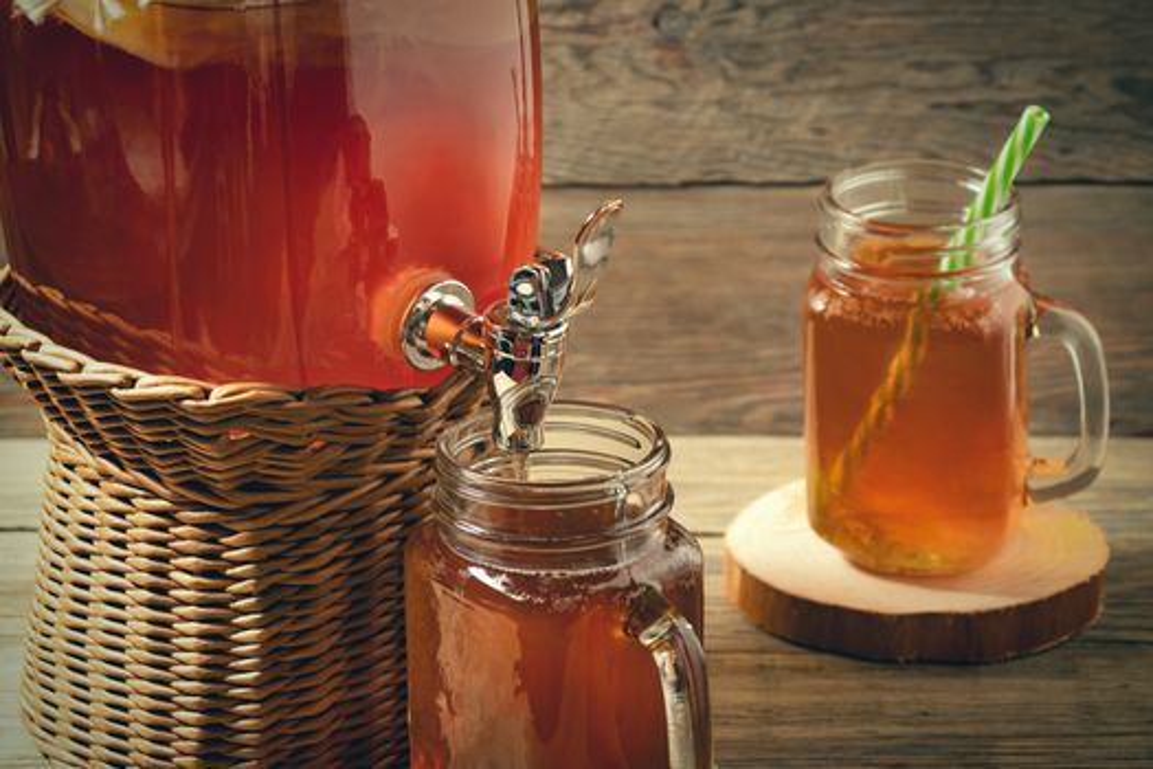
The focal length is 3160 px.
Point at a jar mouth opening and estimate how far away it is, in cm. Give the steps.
Position in the image: (561, 462)
Edges: (438, 471), (668, 447)
Span in pixels = √((668 − 438)² + (471 − 447)²) = 231 px
Actual span ≈ 6.8 cm
Distance = focal length × actual span / span in pixels = 3160 × 6.8 / 231 = 93.0 cm
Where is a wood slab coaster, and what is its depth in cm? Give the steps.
Position in the image: (914, 605)
Edges: (725, 578), (1099, 596)
Span in pixels = √((1099 − 725)² + (596 − 578)²) = 374 px
Actual span ≈ 12.3 cm
Distance = focal length × actual span / span in pixels = 3160 × 12.3 / 374 = 103.9 cm
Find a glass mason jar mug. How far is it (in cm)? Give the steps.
Position in the image: (932, 372)
Edges: (910, 161), (949, 570)
Span in pixels = √((949 − 910)² + (570 − 161)²) = 411 px
Actual span ≈ 13.4 cm
Distance = focal length × actual span / span in pixels = 3160 × 13.4 / 411 = 103.0 cm
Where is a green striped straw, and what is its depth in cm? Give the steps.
Position in the image: (927, 304)
Edges: (822, 510), (1037, 110)
Span in pixels = √((1037 − 822)² + (510 − 110)²) = 454 px
Actual span ≈ 14.7 cm
Distance = focal length × actual span / span in pixels = 3160 × 14.7 / 454 = 102.3 cm
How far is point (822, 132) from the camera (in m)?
1.30
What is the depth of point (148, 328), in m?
0.93
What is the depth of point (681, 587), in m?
0.91
